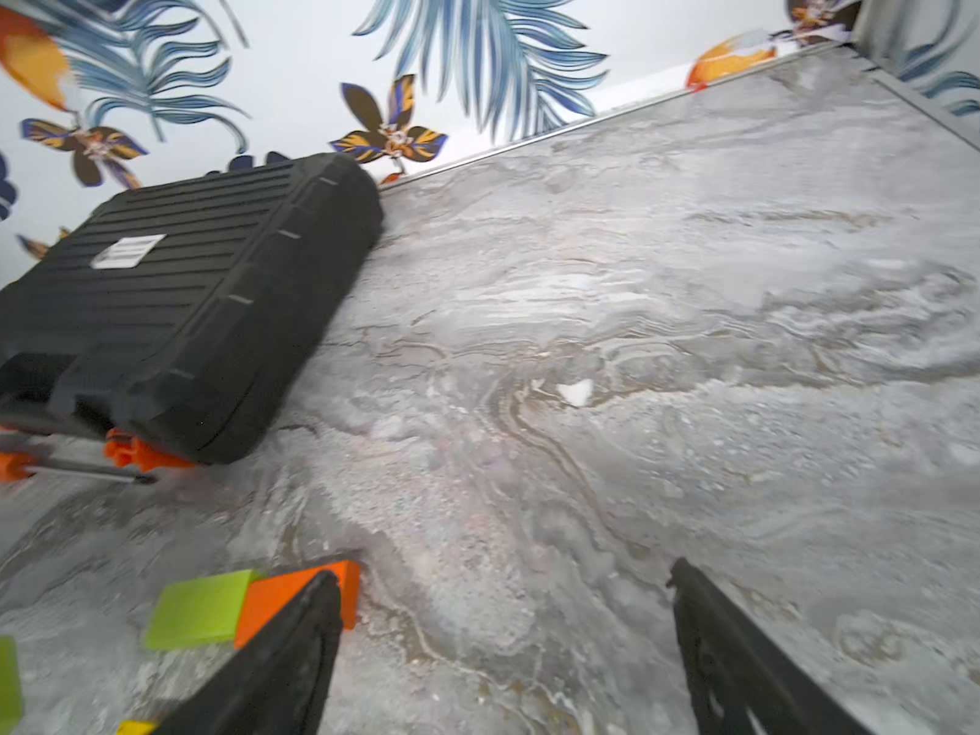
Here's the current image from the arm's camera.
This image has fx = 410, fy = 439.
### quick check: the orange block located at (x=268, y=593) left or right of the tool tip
left

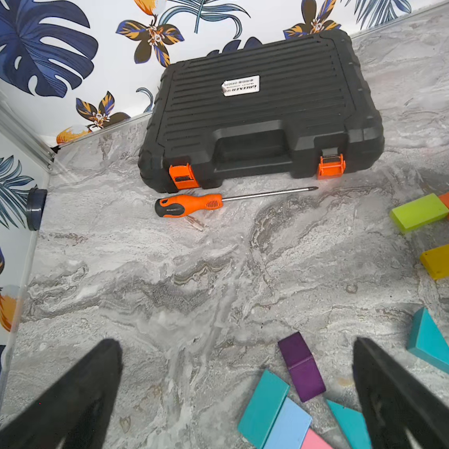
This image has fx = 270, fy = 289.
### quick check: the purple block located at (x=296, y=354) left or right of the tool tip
right

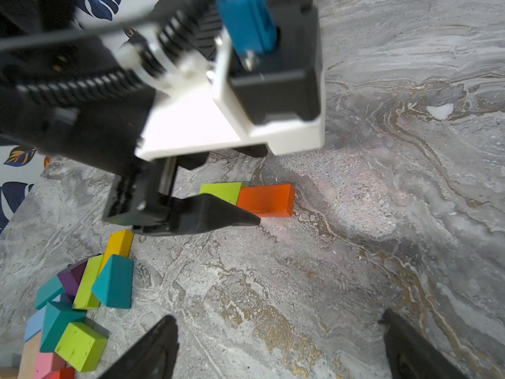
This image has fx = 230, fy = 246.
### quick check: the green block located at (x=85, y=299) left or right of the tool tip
left

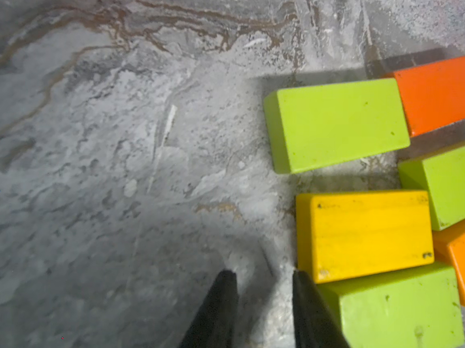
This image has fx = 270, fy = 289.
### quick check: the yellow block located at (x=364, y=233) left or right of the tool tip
right

